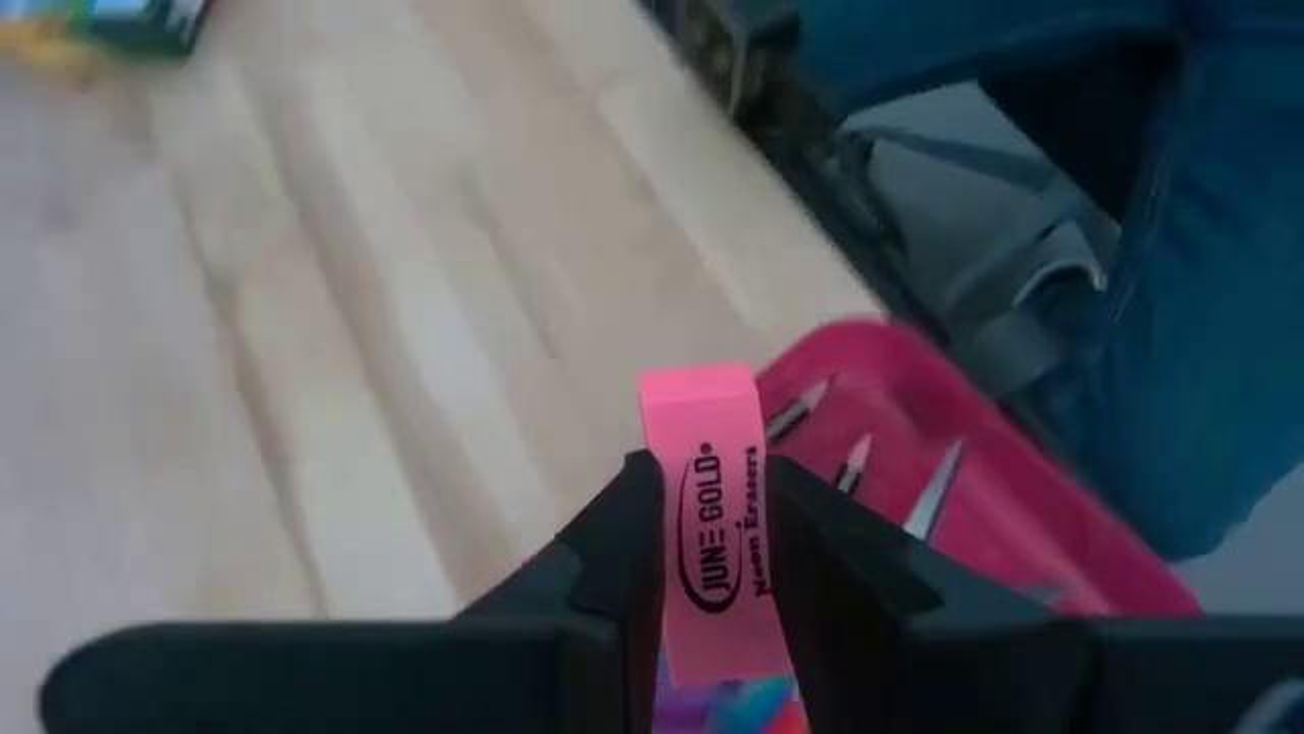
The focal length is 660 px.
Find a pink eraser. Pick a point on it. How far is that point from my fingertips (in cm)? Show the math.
Where the fingertips would meet: pixel (718, 488), depth: about 11.0 cm
Pink eraser: pixel (703, 431), depth: about 10.2 cm
Forward = object depth - fingertip depth = 10.2 - 11.0 = -0.8 cm
Right of the fingertips: about -0.3 cm
Down from the fingertips: about -1.0 cm
Distance = sqrt(forward^2 + right^2 + down^2) = sqrt((-0.8)^2 + (-0.3)^2 + (-1.0)^2) = 1.3 cm
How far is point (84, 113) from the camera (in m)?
0.331
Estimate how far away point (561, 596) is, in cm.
6.3
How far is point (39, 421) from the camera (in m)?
0.271
